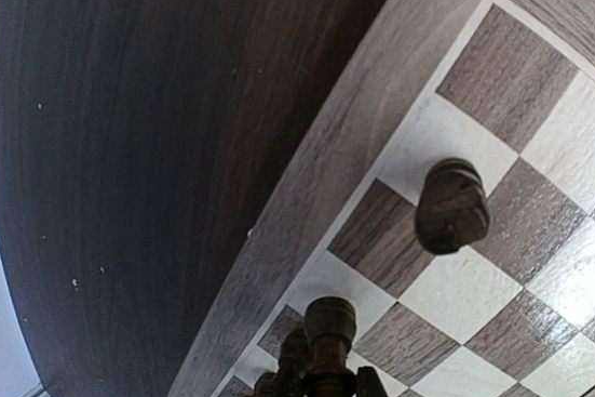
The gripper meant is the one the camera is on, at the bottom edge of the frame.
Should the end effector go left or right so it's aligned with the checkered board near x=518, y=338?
Right
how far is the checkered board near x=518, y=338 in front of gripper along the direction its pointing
1.5 cm
